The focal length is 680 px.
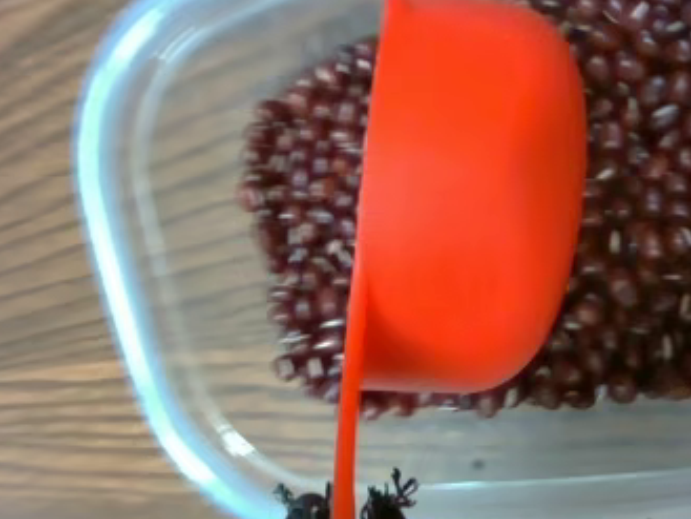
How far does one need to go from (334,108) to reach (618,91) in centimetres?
6.4

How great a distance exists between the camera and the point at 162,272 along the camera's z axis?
0.747 ft

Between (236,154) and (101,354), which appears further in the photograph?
(101,354)

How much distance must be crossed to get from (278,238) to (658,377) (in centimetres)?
9.4

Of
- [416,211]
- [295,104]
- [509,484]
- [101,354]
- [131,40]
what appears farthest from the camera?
[101,354]

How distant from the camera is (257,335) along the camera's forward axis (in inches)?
8.61

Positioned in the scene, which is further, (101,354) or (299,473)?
(101,354)

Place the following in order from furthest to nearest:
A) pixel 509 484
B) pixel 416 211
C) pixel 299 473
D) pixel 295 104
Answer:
pixel 299 473 → pixel 509 484 → pixel 295 104 → pixel 416 211

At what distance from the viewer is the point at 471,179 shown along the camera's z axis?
0.324 feet

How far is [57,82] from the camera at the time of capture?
0.755 ft

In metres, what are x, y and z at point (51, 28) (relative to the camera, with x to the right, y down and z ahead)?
(-0.096, -0.076, 0.227)

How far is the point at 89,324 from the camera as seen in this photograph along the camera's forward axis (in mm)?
244

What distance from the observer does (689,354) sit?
0.438 ft

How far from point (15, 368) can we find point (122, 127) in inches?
6.45

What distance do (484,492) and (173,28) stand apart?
0.497ft

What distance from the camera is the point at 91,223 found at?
139 millimetres

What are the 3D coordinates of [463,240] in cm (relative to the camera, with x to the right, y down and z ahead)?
(1.7, -0.3, 9.9)

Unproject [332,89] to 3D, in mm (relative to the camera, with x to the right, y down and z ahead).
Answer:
(-3, -41, 164)

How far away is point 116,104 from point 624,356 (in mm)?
115

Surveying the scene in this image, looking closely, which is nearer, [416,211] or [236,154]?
[416,211]

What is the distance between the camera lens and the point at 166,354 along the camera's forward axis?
0.766 feet

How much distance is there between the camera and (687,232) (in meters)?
0.14

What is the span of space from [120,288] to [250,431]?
0.10m
